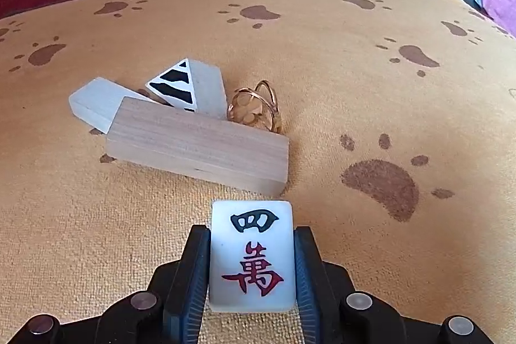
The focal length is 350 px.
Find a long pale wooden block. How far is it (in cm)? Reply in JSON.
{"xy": [146, 133], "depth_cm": 16.0}
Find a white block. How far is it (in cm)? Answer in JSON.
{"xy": [252, 235], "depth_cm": 11.5}
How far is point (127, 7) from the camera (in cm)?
36.2
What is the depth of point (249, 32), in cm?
30.6
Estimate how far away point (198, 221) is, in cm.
15.9
